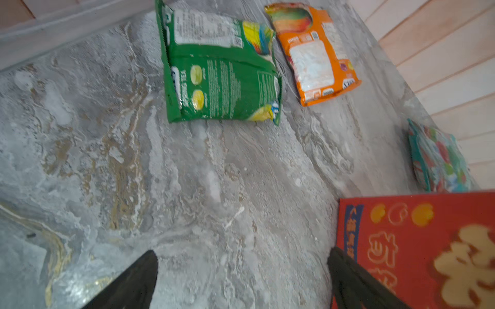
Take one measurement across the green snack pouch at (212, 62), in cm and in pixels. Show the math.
True size ≈ 12.9 cm
Edges: (162, 61), (274, 64)
Size in the image = sqrt((274 - 162)^2 + (64 - 61)^2) = 112 px
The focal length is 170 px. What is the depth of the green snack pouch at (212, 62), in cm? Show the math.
Depth = focal length * true size / size in the image = 170 * 12.9 / 112 = 19.6 cm
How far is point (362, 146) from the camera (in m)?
0.29
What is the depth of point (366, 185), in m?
0.28
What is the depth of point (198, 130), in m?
0.20
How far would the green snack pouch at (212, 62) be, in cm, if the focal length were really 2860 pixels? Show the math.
Depth = focal length * true size / size in the image = 2860 * 12.9 / 112 = 329.4 cm
